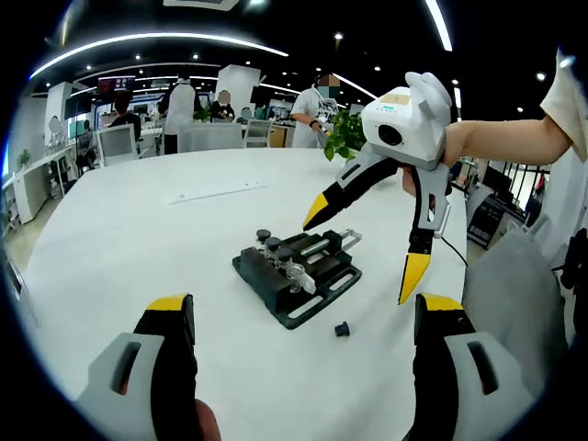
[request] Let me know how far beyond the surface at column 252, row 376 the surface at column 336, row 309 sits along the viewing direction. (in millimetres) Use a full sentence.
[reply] The surface at column 336, row 309 sits deeper in the scene than the surface at column 252, row 376, by 95 mm.
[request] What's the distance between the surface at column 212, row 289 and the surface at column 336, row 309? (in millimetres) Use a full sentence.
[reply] The surface at column 212, row 289 and the surface at column 336, row 309 sit about 164 mm from each other.
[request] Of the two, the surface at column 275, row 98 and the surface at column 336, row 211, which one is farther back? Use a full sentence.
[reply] In this photo, of the surface at column 275, row 98 and the surface at column 336, row 211, the more distant one is the surface at column 275, row 98.
